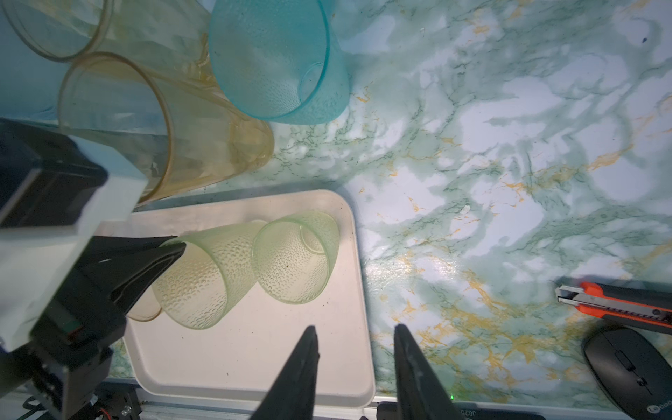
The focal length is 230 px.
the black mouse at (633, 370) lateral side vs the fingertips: right
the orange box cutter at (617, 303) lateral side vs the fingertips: right
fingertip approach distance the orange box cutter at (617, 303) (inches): 4
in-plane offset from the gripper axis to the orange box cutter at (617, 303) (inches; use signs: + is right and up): 10, -4
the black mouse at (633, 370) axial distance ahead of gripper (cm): 7
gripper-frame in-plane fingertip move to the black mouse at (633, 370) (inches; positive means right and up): 10, -6
